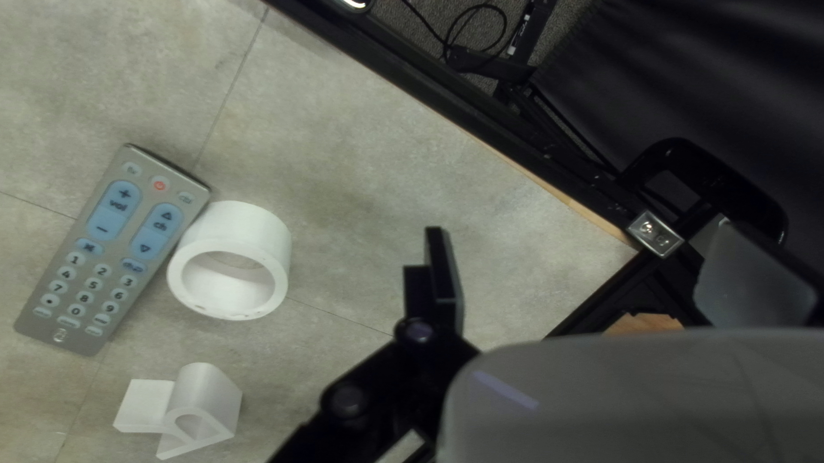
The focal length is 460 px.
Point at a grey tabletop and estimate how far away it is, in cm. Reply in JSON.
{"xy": [343, 154], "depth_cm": 26.7}
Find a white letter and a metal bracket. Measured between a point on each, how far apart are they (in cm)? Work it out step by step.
White letter: pixel (213, 398), depth ≈ 34.2 cm
Metal bracket: pixel (656, 234), depth ≈ 32.1 cm
Difference in the image plane ≈ 33.9 cm
Depth difference = 34.2 − 32.1 = 2.1 cm
Straight-line distance = √(difference in the image plane² + depth difference²) = √(33.9² + 2.1²) = 34.0 cm
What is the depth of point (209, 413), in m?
0.330
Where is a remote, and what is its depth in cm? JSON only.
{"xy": [82, 287], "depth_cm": 27.0}
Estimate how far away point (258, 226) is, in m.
0.267
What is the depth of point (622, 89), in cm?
86.5
